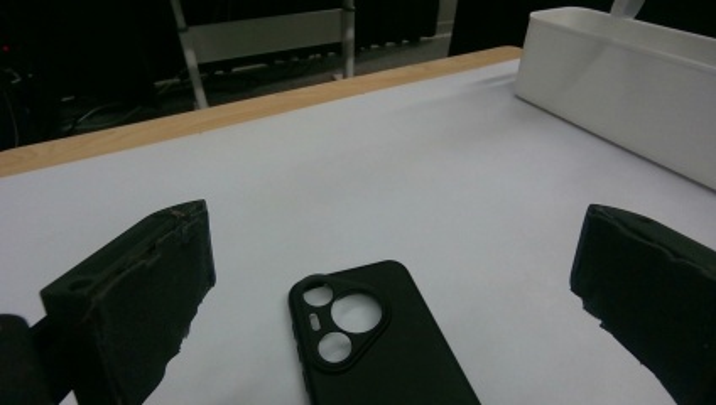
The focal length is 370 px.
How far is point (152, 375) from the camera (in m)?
0.07
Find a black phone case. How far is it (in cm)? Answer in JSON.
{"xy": [401, 368], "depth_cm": 18.0}
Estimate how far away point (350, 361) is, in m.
0.18
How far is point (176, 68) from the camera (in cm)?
175.3
